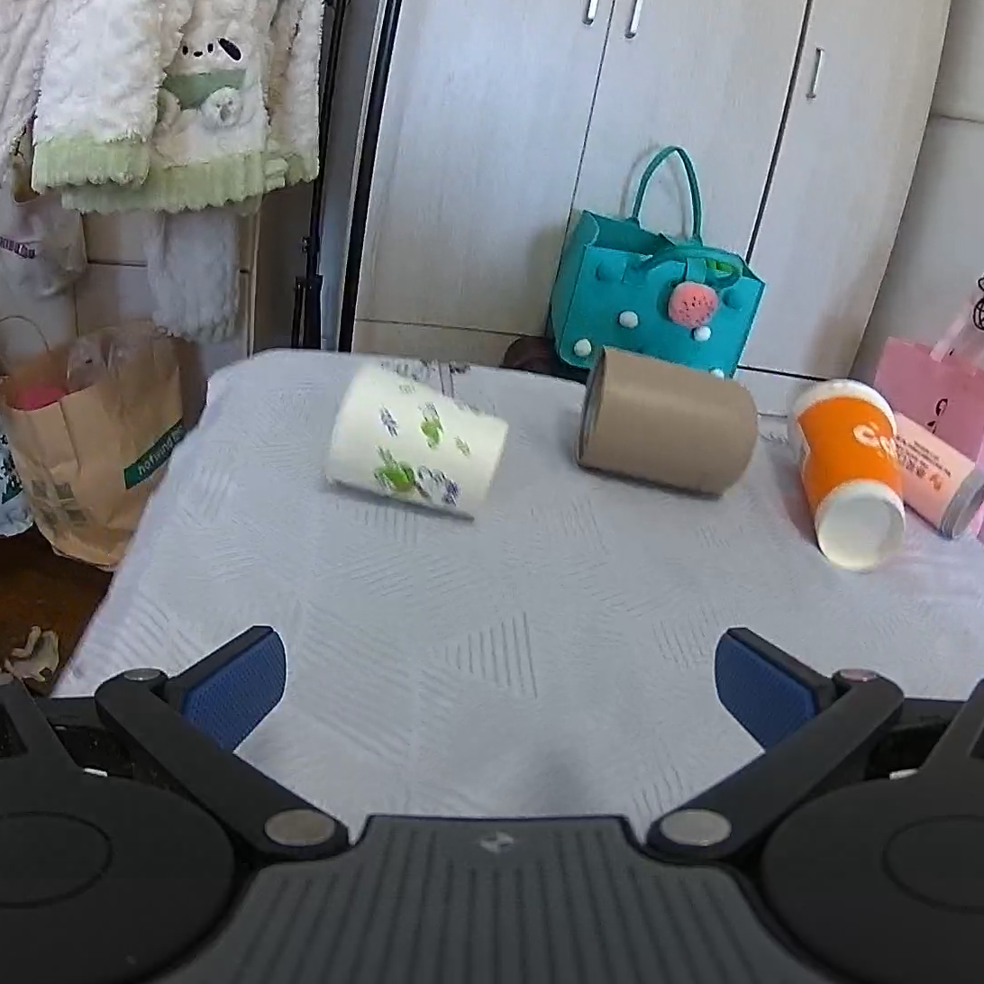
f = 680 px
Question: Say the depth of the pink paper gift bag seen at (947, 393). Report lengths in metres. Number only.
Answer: 0.941

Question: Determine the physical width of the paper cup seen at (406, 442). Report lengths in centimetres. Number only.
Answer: 7.9

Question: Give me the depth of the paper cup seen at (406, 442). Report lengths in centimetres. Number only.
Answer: 31.8

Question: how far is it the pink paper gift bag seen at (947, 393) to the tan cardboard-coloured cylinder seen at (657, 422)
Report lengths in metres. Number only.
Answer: 0.880

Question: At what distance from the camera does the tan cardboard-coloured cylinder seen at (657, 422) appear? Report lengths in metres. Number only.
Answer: 0.380

